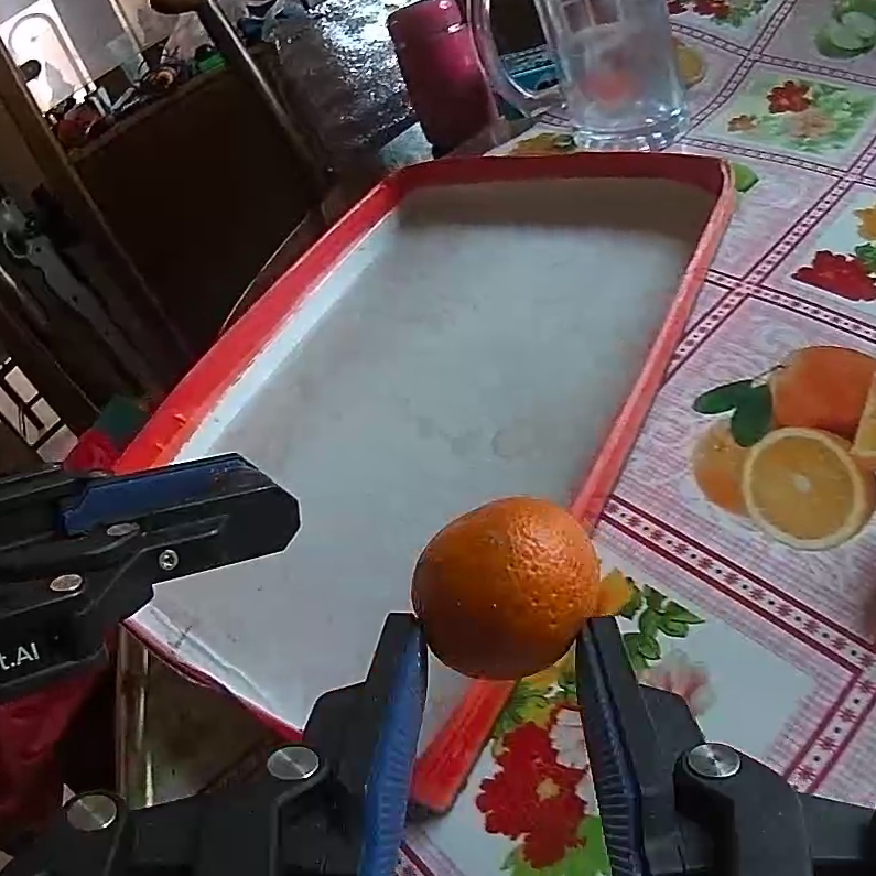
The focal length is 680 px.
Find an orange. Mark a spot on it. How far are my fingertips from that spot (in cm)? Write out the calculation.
Where the fingertips would meet: pixel (501, 645), depth ≈ 12.9 cm
Orange: pixel (506, 583), depth ≈ 11.2 cm
Ahead = object depth - fingertip depth = 11.2 - 12.9 = -1.7 cm
Right of the fingertips ≈ 0.1 cm
Down from the fingertips ≈ -1.6 cm
Total distance = sqrt(ahead^2 + right^2 + down^2) = sqrt((-1.7)^2 + 0.1^2 + (-1.6)^2) = 2.3 cm
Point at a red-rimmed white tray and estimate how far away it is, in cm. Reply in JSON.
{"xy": [480, 330], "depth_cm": 30.1}
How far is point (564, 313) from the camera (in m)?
0.292
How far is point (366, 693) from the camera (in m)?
0.095
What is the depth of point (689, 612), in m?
0.186
